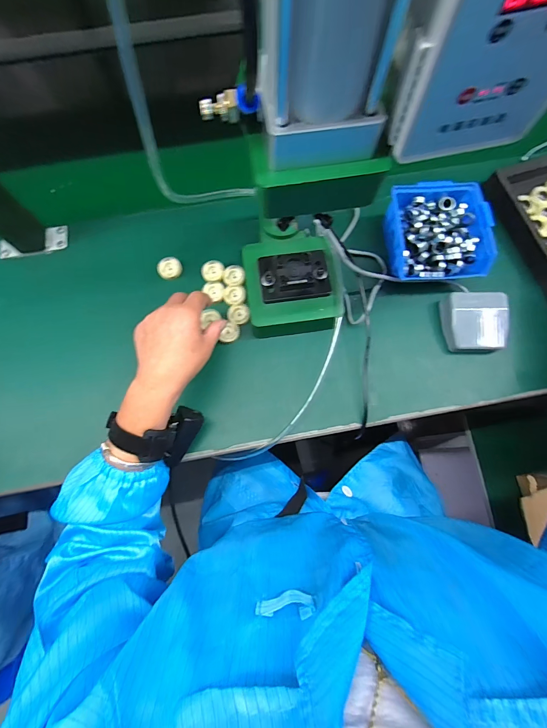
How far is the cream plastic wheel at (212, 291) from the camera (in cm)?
48.1
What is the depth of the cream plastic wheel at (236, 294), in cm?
47.5
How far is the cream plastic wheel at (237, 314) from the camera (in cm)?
47.2
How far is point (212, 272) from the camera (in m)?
0.48
